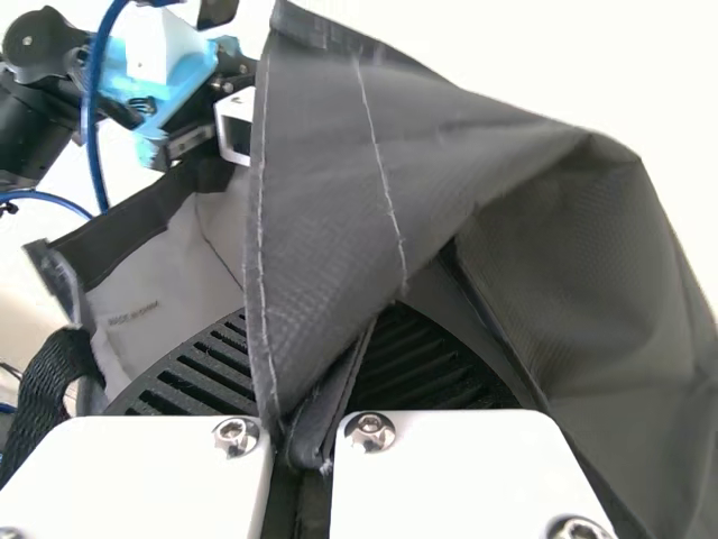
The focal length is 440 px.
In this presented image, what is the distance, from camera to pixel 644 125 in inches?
17.09

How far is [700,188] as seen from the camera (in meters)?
0.449

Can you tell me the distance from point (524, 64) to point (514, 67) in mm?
14

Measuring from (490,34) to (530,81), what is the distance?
2.61 inches

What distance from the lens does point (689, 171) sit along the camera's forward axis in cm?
44.1

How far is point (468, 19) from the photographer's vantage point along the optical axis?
1.537 feet

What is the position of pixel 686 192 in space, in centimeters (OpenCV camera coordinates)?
(34.7, -8.1, 46.3)

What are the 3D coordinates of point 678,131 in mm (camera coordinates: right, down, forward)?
(304, -131, 416)

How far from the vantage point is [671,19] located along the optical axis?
34.7 cm

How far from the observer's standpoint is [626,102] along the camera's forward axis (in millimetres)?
427

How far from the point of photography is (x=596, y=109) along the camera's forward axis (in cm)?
45.6

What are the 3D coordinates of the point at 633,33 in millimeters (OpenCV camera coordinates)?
(233, -201, 372)

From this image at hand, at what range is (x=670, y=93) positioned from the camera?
39.3 cm

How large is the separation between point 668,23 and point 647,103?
0.262 ft

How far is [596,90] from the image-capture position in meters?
0.438
